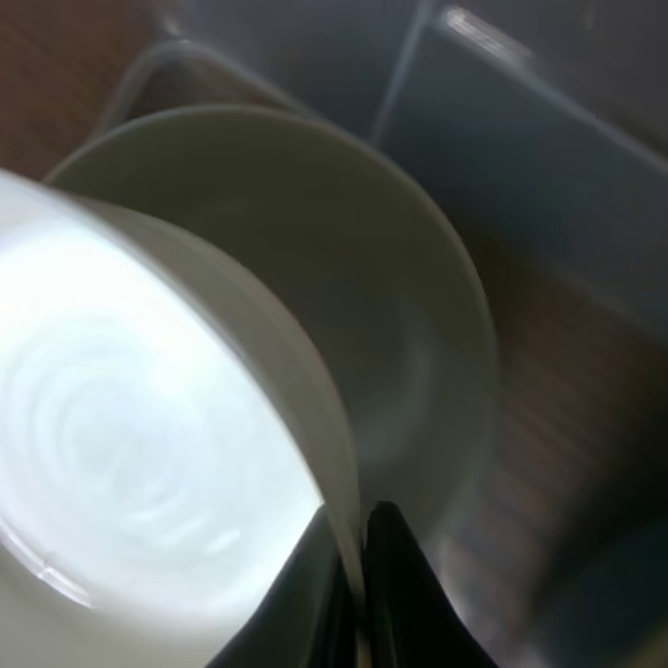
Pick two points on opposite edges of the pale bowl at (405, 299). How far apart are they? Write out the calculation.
True size ≈ 13.9 cm
Edges: (169, 112), (481, 440)
Apparent size = √((481 − 169)² + (440 − 112)²) = 453 px
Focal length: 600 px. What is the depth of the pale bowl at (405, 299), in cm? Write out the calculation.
Depth = focal length × true size ÷ apparent size = 600 × 13.9 ÷ 453 = 18.4 cm
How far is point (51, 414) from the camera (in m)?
0.125
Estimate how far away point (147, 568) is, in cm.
13.2
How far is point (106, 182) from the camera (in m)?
0.185
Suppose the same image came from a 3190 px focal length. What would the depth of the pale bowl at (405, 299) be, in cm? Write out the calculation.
Depth = focal length × true size ÷ apparent size = 3190 × 13.9 ÷ 453 = 97.9 cm
